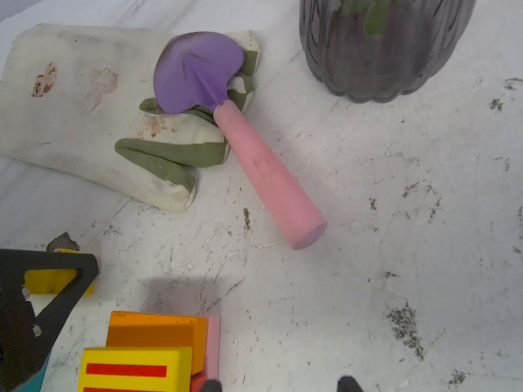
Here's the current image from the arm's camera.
Query: In an image editor, if I drag the gripper horizontally until it overlaps the purple trowel, which direction, right or left, do I drag?
Result: Left
Query: If someone looks at this photo as it is, which side, right or left, should they search for the yellow block at (134, 381)?
Result: Left
